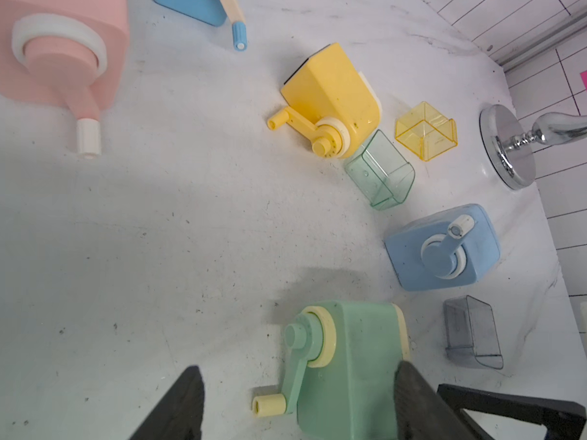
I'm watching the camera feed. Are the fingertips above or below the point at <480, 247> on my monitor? The fingertips appear below the point at <480, 247> in the photo.
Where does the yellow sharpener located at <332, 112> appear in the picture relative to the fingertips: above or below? The yellow sharpener located at <332, 112> appears above the fingertips in the picture.
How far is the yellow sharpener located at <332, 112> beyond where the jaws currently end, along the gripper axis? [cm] Around 21.3 centimeters to go.
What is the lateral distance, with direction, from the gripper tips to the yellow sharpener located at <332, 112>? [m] From here, 0.040 meters right.
